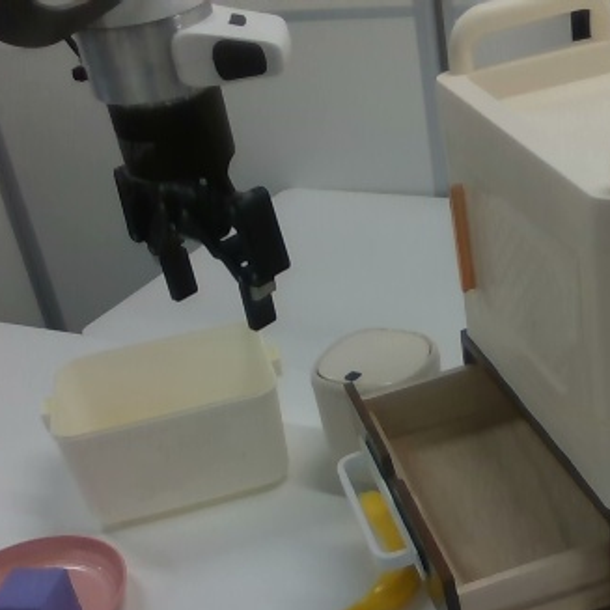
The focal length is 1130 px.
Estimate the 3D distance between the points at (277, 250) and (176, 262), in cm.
11.9
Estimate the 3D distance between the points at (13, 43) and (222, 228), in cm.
19.4
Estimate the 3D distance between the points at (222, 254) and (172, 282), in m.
0.097
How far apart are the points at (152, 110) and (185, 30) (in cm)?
6.9
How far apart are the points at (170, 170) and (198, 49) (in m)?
0.081
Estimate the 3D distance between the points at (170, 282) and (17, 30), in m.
0.259
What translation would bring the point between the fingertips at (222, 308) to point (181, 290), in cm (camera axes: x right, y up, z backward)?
-3.5, 1.7, -2.1
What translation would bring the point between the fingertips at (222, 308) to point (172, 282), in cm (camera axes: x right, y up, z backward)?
-4.0, 2.1, -1.2
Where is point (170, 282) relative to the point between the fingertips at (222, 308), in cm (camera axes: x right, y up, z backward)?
-4.1, 2.1, -1.1
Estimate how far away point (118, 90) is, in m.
0.704
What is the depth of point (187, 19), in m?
0.692
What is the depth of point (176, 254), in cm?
84.6
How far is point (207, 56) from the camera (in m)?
0.700
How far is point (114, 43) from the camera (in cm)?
68.6
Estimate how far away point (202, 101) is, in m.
0.733
